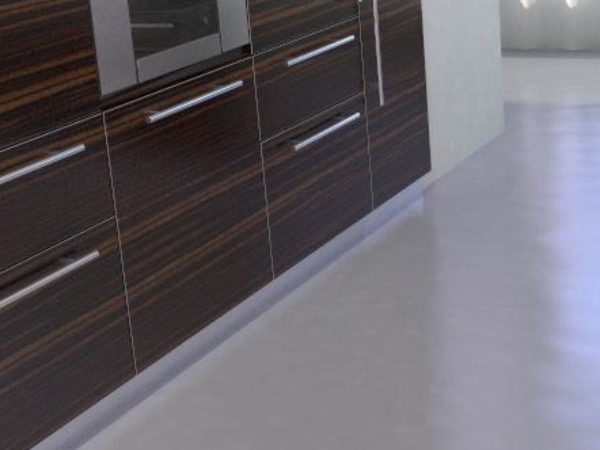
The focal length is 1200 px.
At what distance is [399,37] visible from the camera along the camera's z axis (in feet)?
16.3

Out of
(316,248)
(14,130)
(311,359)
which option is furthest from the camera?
(316,248)

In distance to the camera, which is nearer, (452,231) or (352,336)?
(352,336)

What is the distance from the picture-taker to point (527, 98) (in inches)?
275

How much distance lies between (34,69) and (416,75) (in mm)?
2397

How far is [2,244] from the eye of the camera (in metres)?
3.02

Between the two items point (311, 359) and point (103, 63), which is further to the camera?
point (311, 359)

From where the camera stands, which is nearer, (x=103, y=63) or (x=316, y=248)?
(x=103, y=63)

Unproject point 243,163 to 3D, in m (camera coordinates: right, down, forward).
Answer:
(-0.19, -0.21, 3.98)

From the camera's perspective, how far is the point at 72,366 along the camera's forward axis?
331cm

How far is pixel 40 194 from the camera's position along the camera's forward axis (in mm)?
3126

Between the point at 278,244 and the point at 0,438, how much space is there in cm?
141

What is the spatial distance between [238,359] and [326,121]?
41.5 inches

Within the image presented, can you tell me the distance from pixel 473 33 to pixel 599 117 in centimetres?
102

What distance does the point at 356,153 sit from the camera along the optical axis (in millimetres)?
4698

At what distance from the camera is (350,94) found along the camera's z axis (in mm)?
4616

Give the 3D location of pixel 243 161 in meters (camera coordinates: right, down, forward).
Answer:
(-0.19, -0.21, 3.98)

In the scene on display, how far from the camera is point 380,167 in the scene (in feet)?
16.1

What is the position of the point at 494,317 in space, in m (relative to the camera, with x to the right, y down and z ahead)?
(0.64, 0.30, 4.01)

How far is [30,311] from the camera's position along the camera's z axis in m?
3.14

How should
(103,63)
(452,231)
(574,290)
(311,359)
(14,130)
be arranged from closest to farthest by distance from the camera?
(14,130)
(103,63)
(311,359)
(574,290)
(452,231)

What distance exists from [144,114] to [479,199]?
7.03 feet

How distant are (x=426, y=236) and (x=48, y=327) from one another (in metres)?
2.02
